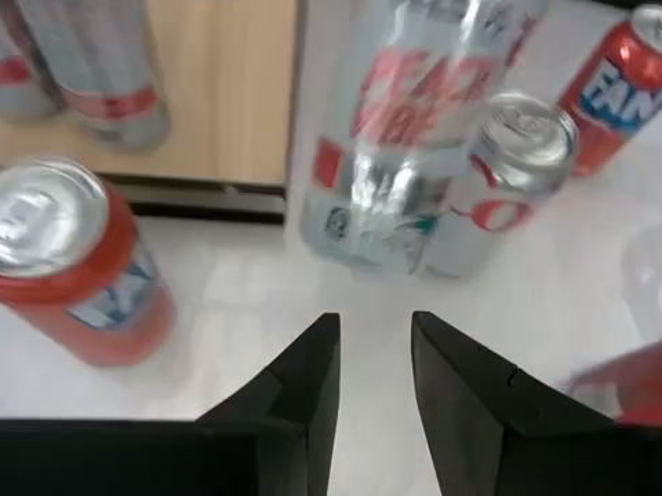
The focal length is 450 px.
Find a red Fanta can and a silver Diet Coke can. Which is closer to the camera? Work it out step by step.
Red Fanta can: at (640, 66), depth ≈ 29.3 cm
Silver Diet Coke can: at (524, 150), depth ≈ 22.6 cm
Depths: 22.6 < 29.3
Closer: silver Diet Coke can
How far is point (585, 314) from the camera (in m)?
0.326
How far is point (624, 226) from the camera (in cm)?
37.0
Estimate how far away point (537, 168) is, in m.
0.223
